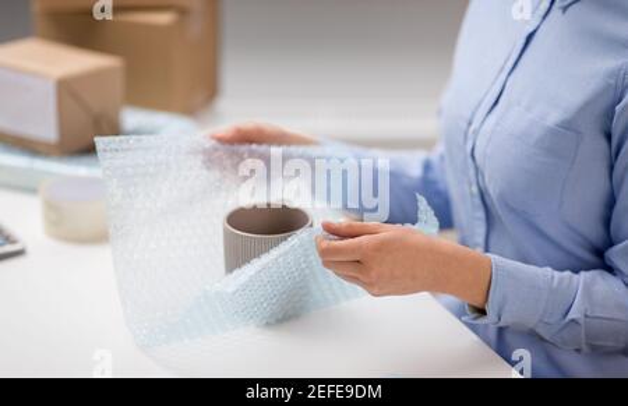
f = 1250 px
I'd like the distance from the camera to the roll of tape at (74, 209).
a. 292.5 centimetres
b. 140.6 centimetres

b

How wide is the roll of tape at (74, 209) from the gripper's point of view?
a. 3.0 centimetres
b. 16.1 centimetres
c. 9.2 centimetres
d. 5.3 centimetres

c

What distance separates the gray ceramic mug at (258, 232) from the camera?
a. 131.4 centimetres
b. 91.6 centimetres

a

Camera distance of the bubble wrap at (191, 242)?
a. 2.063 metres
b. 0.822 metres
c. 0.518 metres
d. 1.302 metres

d

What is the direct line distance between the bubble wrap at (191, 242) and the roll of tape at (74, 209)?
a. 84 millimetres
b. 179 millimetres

b

